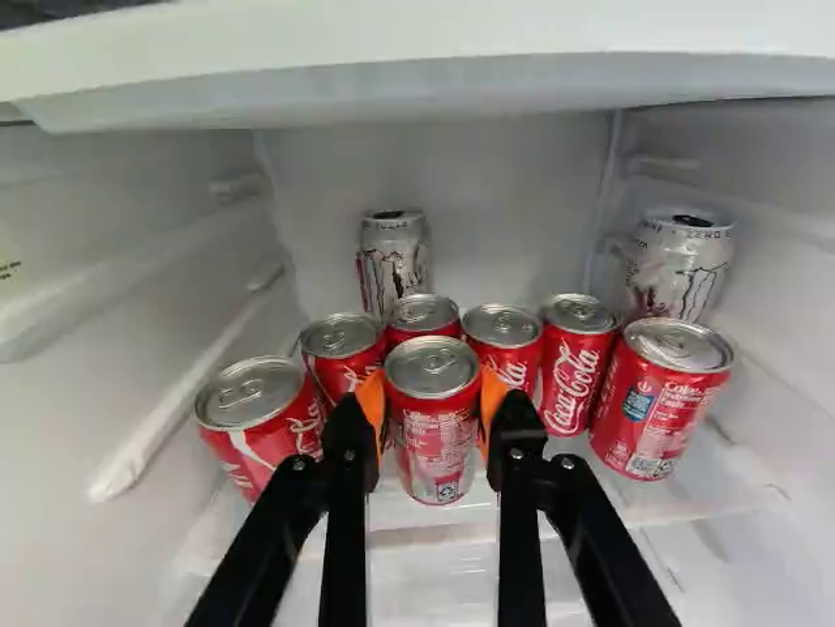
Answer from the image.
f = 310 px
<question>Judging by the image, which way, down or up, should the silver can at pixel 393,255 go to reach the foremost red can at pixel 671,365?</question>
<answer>Down</answer>
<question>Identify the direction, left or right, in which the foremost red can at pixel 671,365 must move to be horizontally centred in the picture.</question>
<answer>Left</answer>
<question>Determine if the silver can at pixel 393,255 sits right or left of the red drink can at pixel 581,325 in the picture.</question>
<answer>Left</answer>
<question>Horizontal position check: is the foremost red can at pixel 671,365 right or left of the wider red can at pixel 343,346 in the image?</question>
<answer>Right</answer>
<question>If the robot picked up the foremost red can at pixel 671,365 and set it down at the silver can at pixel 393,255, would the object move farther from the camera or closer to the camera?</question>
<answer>Farther</answer>
